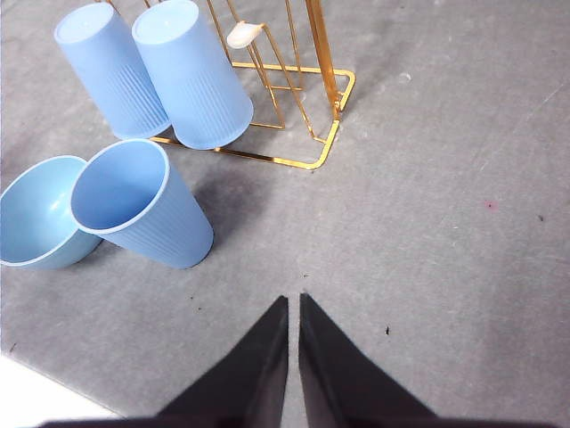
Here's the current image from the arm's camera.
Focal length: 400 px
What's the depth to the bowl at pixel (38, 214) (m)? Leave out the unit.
0.432
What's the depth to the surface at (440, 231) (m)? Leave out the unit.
0.333
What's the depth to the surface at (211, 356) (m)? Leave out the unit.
0.332
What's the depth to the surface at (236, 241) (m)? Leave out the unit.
0.380
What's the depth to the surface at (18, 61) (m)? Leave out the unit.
0.655
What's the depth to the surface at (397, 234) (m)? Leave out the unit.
0.341
